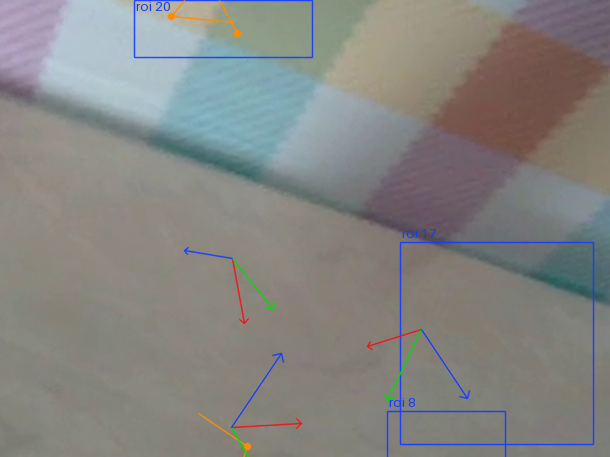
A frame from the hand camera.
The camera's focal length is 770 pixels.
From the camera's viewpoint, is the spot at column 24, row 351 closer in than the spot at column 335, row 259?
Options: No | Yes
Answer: Yes
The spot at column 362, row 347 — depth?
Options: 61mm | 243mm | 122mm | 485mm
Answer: 485mm
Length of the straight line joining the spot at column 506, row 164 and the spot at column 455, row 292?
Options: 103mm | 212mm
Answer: 103mm
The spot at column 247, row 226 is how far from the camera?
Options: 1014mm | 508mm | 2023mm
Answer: 508mm
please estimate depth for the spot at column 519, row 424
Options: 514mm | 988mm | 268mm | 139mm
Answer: 514mm
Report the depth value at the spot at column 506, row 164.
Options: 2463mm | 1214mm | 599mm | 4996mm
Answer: 599mm
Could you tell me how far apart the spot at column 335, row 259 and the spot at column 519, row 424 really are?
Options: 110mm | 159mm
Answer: 159mm
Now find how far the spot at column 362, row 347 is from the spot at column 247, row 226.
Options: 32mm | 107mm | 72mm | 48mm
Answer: 107mm
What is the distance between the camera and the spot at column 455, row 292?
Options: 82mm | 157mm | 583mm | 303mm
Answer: 583mm
